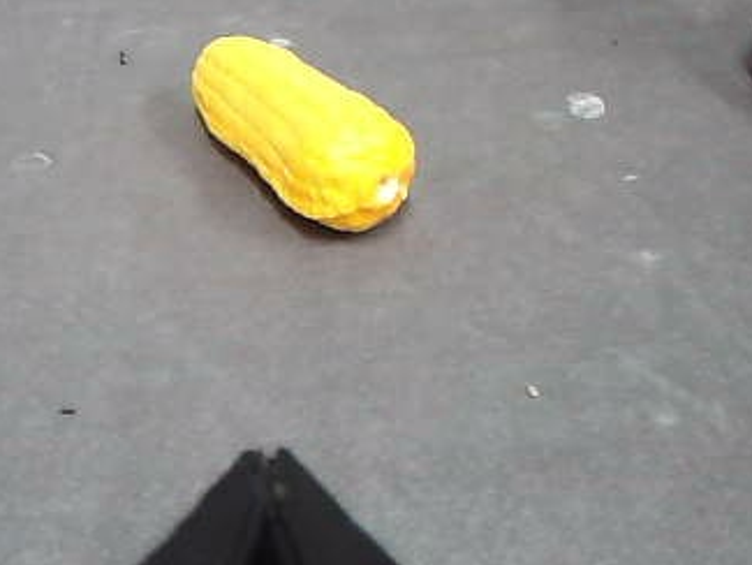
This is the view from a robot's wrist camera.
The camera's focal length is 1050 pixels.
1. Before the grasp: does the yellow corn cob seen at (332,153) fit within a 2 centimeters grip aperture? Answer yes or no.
no
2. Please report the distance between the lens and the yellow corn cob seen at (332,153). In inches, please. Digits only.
13.8
